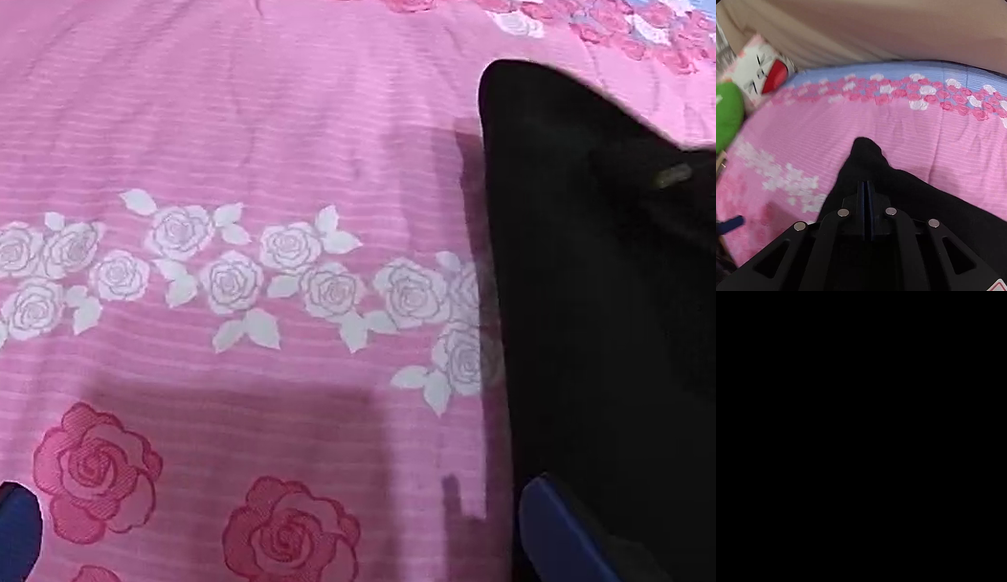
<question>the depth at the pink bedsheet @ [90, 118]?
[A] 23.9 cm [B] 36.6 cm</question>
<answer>A</answer>
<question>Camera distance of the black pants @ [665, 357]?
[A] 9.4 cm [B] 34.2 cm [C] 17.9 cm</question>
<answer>C</answer>
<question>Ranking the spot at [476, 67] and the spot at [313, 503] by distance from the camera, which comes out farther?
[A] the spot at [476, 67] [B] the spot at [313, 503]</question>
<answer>A</answer>
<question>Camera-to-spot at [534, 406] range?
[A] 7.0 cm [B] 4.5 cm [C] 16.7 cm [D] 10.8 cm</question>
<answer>C</answer>
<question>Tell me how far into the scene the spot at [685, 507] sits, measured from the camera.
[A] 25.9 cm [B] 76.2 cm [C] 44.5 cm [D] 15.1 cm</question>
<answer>D</answer>
